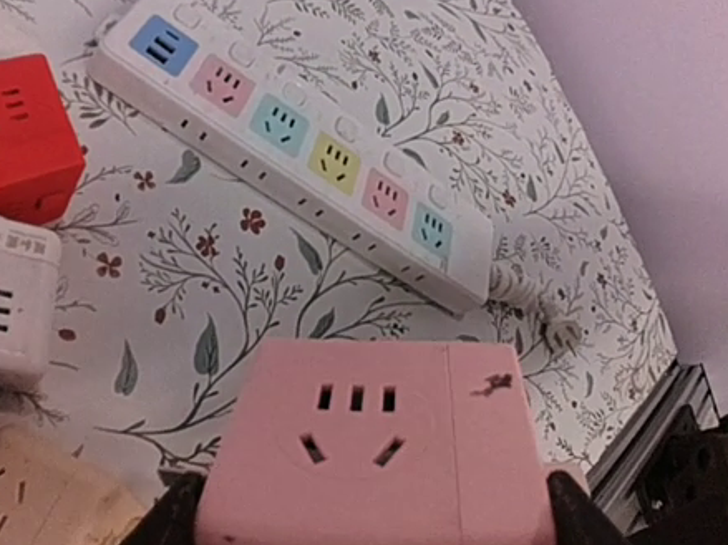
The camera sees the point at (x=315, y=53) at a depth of 41 centimeters.
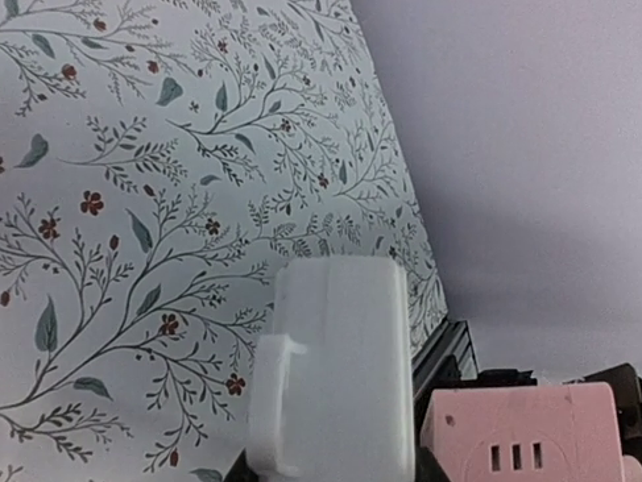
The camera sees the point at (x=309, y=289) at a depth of 10 centimeters.
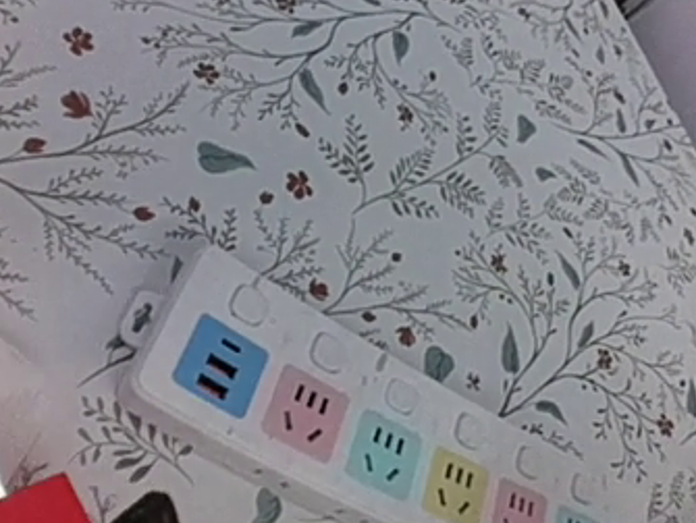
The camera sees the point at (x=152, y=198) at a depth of 33 centimeters.
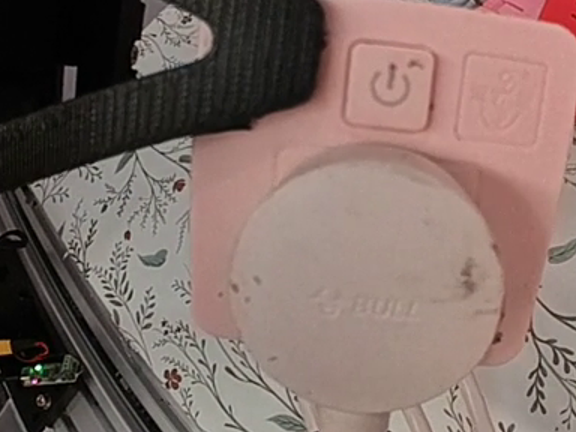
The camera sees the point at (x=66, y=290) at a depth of 39 centimeters.
